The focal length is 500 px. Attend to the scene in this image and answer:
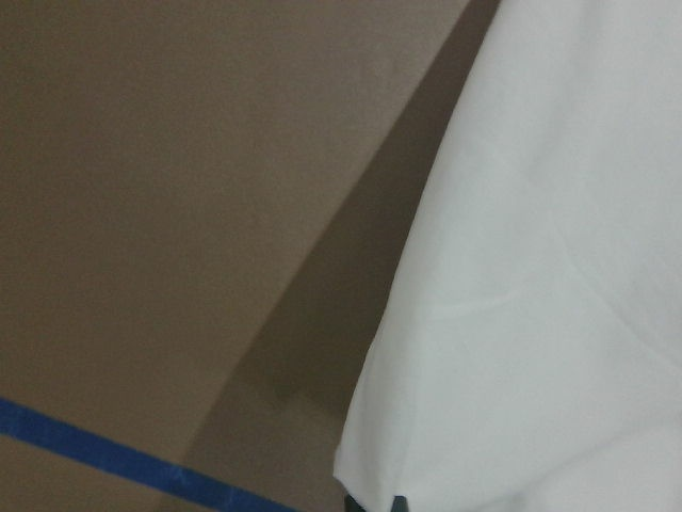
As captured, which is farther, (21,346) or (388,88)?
(388,88)

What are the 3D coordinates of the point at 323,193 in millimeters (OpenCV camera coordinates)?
(-6, -23, 175)

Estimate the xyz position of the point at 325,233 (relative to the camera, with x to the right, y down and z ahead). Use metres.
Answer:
(-0.006, -0.009, 0.177)

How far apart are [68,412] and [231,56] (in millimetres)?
123

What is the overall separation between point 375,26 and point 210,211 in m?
0.089

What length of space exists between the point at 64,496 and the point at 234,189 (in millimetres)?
111

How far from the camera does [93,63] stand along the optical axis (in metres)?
0.146

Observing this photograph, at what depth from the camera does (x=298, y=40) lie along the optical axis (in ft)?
0.546

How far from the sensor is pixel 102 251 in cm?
15.2

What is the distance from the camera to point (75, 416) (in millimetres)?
154

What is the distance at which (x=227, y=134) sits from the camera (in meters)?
0.161

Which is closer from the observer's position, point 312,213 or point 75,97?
point 75,97

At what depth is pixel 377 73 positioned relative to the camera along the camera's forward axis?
0.179 meters

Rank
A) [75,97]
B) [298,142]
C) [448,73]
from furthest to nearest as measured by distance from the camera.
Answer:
[448,73] → [298,142] → [75,97]

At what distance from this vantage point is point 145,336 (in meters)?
0.159

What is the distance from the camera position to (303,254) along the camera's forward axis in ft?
0.572

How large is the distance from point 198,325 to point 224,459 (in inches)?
1.91

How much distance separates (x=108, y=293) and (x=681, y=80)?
0.877 feet

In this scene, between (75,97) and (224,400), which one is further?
(224,400)

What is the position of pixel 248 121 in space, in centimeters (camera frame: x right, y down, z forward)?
(-3.0, -4.5, 16.3)

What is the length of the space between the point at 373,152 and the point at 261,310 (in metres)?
0.070

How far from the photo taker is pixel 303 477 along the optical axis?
0.184 metres

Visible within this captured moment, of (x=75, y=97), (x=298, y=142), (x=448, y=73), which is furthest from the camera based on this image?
(x=448, y=73)
